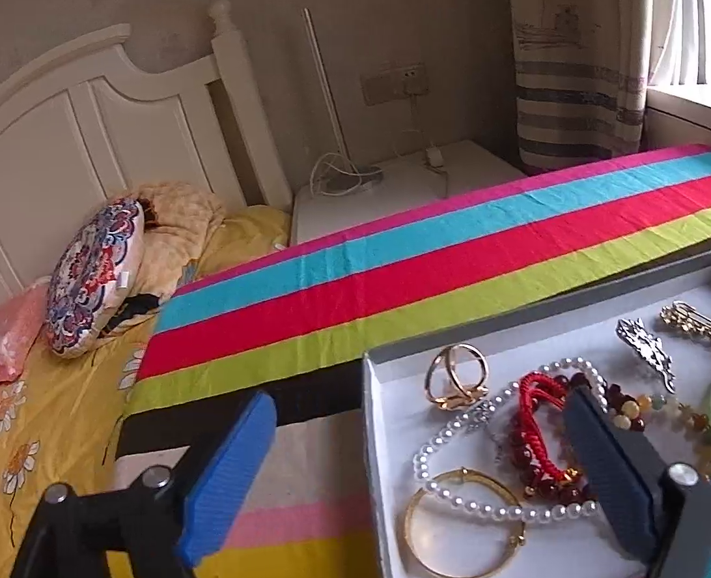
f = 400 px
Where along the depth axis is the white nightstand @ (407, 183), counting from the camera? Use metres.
0.898 m
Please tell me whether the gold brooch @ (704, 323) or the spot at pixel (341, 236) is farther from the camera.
the spot at pixel (341, 236)
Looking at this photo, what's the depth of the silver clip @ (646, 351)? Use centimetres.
19.5 cm
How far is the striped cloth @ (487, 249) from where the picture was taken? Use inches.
13.9 in
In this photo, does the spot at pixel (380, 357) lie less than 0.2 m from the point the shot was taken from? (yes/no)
no
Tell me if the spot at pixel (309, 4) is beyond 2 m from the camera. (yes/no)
no
